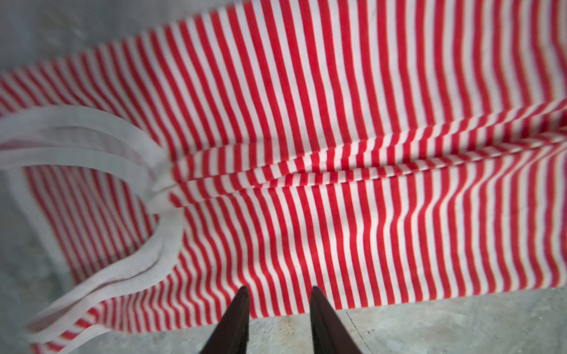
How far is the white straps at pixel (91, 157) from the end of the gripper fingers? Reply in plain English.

Straight-line range from the fingertips to the white straps at pixel (91, 157): 16.8 centimetres.

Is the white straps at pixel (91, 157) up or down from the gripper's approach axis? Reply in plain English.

To aim directly at the white straps at pixel (91, 157), the end effector must shift, in its own frame, up.

